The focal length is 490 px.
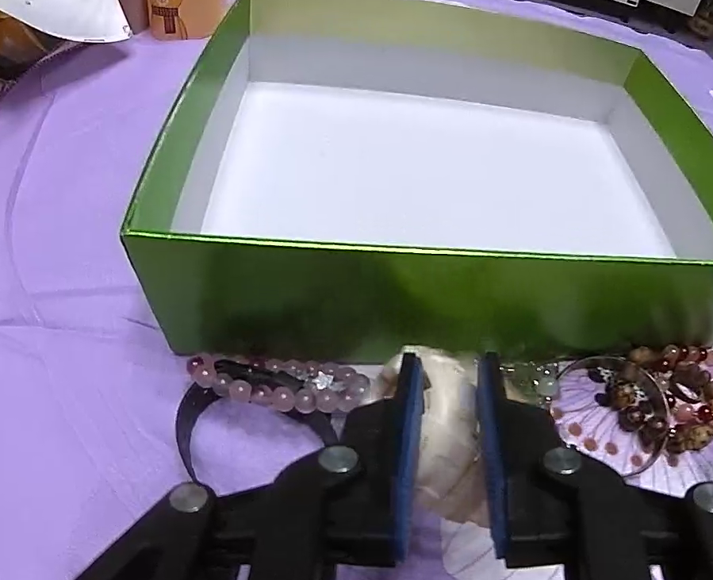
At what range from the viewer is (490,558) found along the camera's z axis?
155mm

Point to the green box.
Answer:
(447, 294)

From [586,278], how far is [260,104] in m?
0.227

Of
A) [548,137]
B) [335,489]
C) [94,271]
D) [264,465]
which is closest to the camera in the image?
[335,489]

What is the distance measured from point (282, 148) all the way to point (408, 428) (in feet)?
0.692

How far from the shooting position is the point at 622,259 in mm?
145

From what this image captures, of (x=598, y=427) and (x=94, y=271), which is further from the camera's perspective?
(x=94, y=271)

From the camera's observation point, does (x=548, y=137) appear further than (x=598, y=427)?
Yes

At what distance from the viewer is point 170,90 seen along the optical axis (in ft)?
0.972

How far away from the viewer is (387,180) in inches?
10.26

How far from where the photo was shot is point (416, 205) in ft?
0.825

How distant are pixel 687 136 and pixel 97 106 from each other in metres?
0.379

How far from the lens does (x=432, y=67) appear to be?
294 millimetres

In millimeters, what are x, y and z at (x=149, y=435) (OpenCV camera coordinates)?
(-81, 57, 171)

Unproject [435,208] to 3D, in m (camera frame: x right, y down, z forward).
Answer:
(0.041, -0.043, 0.252)

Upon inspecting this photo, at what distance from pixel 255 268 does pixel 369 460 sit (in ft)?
0.253

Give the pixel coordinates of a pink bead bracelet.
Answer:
[281,386]

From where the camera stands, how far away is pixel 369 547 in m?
0.070

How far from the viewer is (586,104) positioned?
1.020 ft

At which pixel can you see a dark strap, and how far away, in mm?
(185, 423), 173 mm
